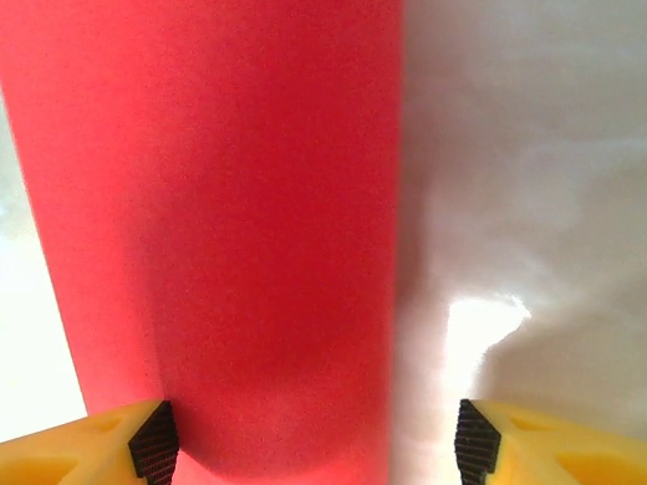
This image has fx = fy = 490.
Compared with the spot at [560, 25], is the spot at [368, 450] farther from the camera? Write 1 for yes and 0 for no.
1

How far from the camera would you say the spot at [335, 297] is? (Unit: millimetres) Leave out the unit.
88

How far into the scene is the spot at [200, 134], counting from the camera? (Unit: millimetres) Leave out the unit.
77

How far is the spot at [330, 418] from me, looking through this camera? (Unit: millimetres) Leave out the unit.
97

